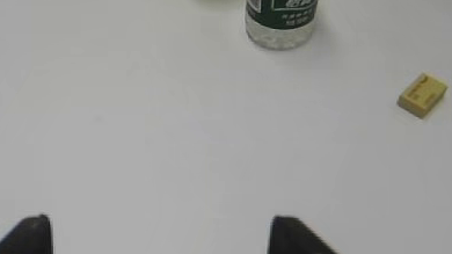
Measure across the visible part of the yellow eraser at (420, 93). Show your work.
Physical size ~ 2.2 cm
Edge pixels: (410, 85), (434, 105)
Size in pixels = sqrt((434 - 410)**2 + (105 - 85)**2) = 31 px
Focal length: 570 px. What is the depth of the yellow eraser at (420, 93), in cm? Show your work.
Depth = focal length * physical size / size in pixels = 570 * 2.2 / 31 = 40.5 cm
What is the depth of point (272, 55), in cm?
48.6
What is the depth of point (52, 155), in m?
0.43
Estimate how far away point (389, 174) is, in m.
0.40
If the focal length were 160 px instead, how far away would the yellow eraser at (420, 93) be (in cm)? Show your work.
Depth = focal length * physical size / size in pixels = 160 * 2.2 / 31 = 11.4 cm
